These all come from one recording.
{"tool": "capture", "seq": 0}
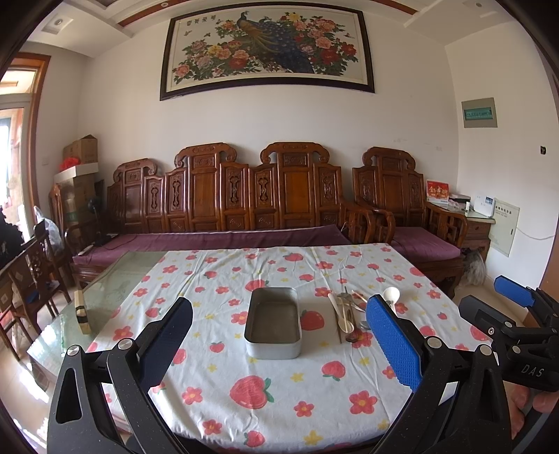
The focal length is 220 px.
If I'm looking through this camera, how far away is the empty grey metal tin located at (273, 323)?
~0.52 m
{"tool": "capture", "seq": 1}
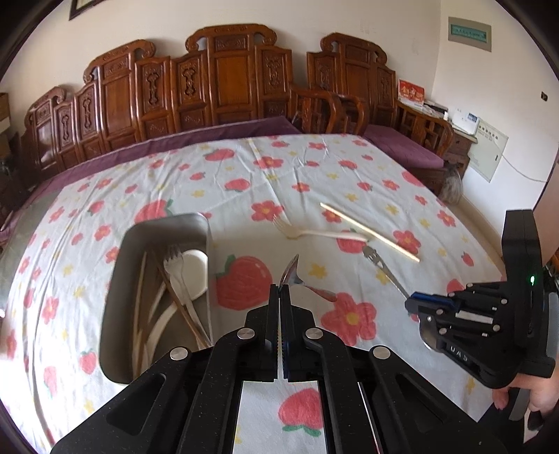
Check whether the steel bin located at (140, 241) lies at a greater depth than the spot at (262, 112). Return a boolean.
False
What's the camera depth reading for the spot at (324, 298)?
~0.24 m
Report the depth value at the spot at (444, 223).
~0.36 m
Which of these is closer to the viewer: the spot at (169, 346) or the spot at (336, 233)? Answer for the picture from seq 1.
The spot at (169, 346)
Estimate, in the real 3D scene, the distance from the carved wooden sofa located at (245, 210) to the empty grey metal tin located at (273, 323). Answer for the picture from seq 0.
~1.16 m
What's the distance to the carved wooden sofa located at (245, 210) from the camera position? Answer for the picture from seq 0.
~1.57 m
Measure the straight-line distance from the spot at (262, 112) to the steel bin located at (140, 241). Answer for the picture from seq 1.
~1.11 m
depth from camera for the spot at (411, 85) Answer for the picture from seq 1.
~1.10 m
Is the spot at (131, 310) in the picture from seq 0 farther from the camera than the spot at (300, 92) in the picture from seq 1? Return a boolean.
False
